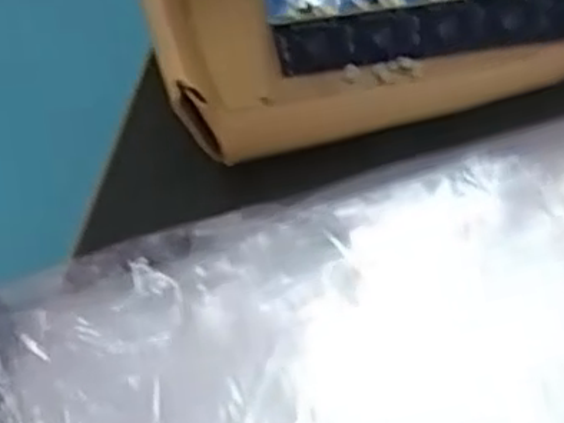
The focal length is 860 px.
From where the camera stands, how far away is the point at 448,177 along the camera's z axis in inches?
10.69

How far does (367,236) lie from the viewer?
27.3cm

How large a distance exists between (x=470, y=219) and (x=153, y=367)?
10.9 centimetres

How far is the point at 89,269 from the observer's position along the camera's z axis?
278 mm

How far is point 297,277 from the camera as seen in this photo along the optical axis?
0.896 feet

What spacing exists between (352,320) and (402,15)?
0.317 feet

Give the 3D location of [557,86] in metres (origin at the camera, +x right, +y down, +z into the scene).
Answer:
(0.089, -0.041, 0.275)

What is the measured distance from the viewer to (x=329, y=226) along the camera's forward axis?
27.5 centimetres

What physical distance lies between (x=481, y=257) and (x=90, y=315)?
0.123 metres

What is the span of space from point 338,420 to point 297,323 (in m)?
0.033

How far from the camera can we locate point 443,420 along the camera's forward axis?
25.5cm

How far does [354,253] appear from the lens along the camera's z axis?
10.71 inches

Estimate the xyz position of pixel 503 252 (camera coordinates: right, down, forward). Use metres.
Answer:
(0.069, 0.013, 0.264)

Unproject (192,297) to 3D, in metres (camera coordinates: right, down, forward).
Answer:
(-0.028, 0.027, 0.276)

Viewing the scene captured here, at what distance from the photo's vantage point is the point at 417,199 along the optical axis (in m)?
0.272

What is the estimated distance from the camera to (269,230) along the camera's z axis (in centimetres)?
27.8

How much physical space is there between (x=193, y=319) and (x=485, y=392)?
93 millimetres

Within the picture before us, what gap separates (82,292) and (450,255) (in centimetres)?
11.6
